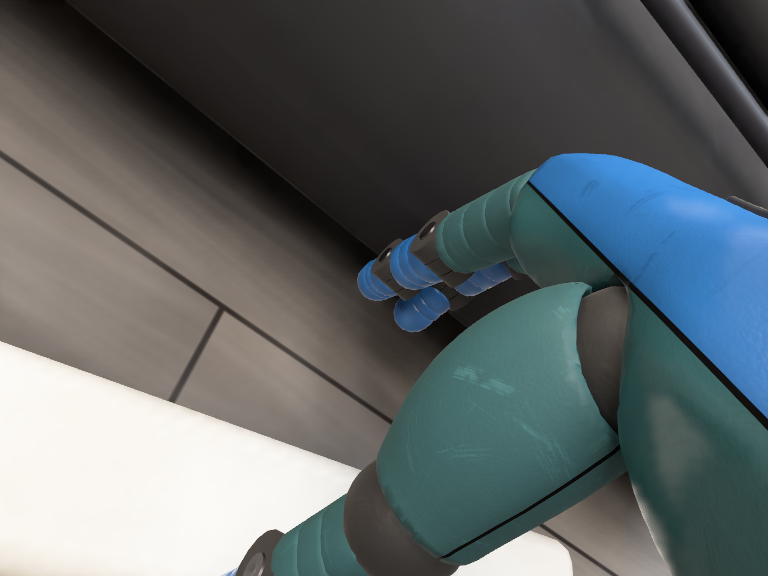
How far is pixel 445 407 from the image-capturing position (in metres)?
0.090

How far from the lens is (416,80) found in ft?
0.606

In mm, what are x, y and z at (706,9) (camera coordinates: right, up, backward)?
(130, 113, -251)

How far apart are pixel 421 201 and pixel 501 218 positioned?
69 millimetres

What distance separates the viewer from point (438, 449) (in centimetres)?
9.0

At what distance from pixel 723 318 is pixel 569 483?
0.032m

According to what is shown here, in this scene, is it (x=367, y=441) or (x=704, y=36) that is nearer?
(x=704, y=36)

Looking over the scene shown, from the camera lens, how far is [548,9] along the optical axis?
0.606ft

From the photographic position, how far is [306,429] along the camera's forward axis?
0.768 ft

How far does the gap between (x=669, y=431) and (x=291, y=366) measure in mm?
187

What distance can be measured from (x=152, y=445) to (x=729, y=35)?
0.874ft

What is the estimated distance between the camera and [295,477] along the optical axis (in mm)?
197

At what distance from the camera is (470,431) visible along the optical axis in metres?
0.087

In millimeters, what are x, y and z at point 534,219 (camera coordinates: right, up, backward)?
(28, 13, -116)

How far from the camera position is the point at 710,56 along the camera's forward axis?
0.617ft

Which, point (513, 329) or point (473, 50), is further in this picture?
point (473, 50)

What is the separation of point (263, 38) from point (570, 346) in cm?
14.0

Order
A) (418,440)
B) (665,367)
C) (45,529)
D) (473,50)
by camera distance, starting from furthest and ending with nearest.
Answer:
(473,50), (45,529), (418,440), (665,367)

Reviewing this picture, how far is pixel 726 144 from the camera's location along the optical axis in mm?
228

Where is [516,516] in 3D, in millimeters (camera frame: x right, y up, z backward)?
(19, -33, -89)

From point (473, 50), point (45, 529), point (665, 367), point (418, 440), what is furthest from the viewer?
point (473, 50)

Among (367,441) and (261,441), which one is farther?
(367,441)

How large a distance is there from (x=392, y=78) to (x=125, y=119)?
112 mm
